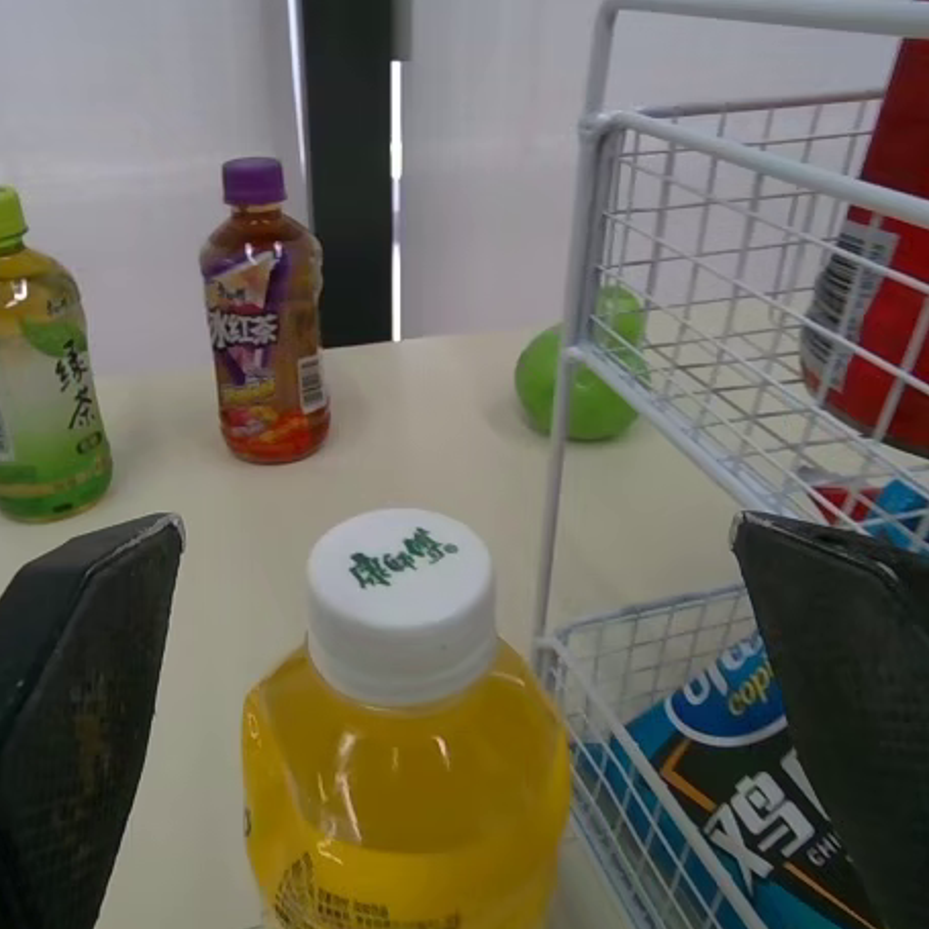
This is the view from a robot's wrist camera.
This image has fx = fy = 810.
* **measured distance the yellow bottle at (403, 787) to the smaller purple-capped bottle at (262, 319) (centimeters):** 31.3
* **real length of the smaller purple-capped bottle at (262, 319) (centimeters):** 16.1
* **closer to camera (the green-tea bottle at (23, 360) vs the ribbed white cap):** ribbed white cap
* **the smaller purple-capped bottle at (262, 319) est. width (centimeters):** 5.7
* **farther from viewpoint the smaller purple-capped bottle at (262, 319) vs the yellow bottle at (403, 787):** smaller purple-capped bottle
